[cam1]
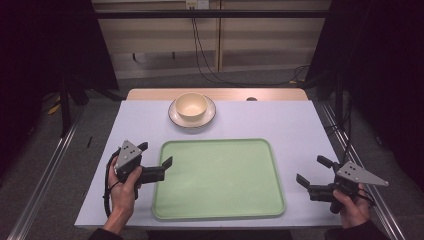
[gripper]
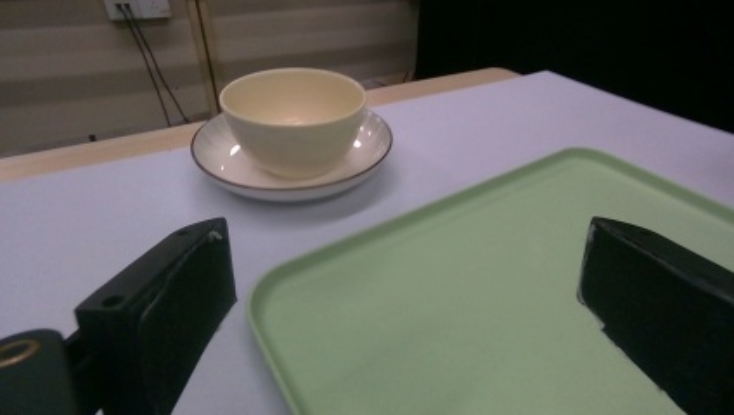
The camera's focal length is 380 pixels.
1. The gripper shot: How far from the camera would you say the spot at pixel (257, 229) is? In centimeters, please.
29.1
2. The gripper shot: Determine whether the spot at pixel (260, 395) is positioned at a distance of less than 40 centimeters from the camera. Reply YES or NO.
YES
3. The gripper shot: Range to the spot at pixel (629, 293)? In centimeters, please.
7.6
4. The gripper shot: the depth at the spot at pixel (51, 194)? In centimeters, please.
31.3
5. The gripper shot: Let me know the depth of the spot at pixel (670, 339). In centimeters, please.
6.8
